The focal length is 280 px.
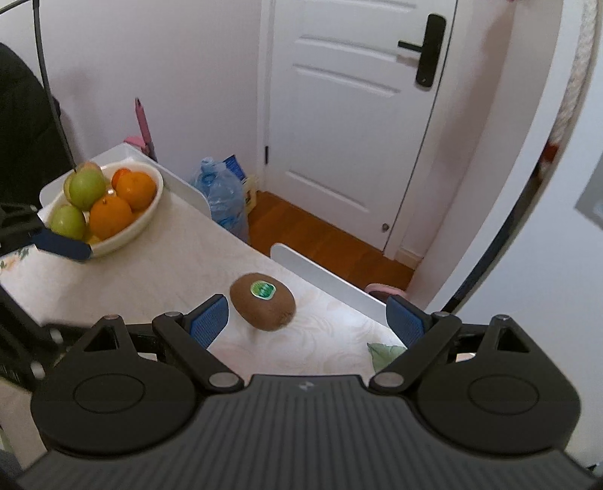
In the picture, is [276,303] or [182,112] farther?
[182,112]

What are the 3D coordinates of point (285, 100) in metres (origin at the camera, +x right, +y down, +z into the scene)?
(-0.094, -0.618, 1.210)

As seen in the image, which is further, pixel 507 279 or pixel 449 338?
pixel 507 279

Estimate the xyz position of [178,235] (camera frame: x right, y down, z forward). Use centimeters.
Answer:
(-15.9, 0.4, 32.5)

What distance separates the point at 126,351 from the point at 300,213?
1.48 m

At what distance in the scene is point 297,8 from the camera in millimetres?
896

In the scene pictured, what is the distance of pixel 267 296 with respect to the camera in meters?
0.24

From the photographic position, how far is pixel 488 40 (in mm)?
588

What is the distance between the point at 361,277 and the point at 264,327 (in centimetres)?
106.7

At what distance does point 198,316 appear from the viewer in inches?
4.05

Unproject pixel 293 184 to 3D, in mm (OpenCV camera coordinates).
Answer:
(-63, -253, 1484)

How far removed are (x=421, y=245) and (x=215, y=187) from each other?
92.0 centimetres

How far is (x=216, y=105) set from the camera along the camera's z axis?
3.611 feet

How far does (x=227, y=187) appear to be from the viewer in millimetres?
1010

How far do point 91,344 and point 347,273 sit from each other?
1.25 m

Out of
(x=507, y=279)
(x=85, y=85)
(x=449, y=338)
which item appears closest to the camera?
(x=449, y=338)

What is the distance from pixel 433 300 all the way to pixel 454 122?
0.80 m

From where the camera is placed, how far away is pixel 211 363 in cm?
6.4

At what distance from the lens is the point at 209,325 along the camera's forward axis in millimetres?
110

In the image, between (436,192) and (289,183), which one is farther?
(289,183)

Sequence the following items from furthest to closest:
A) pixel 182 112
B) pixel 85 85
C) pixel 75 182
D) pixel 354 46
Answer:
1. pixel 182 112
2. pixel 354 46
3. pixel 85 85
4. pixel 75 182

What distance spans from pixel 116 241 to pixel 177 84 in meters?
0.88

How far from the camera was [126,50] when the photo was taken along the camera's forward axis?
2.058 ft
